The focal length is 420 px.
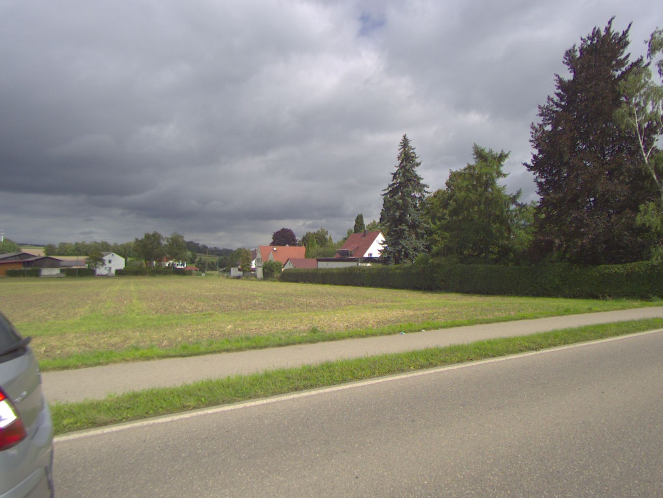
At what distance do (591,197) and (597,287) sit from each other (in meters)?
6.32

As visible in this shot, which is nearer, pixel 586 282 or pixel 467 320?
pixel 467 320

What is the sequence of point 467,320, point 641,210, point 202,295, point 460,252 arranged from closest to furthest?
point 202,295
point 467,320
point 641,210
point 460,252

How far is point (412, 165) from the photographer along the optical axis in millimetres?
67155

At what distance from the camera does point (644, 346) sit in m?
7.30

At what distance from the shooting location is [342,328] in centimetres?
1250

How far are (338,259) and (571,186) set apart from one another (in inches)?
1754

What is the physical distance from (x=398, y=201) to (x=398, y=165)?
7005mm

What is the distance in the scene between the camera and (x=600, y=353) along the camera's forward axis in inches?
268

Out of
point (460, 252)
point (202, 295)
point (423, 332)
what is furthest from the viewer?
point (460, 252)

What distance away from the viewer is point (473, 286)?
41.2 meters

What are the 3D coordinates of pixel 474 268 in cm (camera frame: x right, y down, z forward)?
(1377, 184, 4107)

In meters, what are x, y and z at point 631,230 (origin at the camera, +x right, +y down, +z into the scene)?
(21.53, -1.26, 31.08)

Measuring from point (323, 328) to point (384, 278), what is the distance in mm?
43095

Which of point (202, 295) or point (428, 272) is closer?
point (202, 295)

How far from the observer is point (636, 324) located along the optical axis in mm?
9798

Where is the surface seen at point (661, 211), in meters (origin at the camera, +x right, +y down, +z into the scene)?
(22.01, -2.42, 28.97)

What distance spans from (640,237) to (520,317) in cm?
2049

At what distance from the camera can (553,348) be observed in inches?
284

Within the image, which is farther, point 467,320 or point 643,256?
point 643,256

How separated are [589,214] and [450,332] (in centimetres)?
2511

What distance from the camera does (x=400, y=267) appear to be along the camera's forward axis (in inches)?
2047

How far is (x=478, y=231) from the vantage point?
46.7 metres
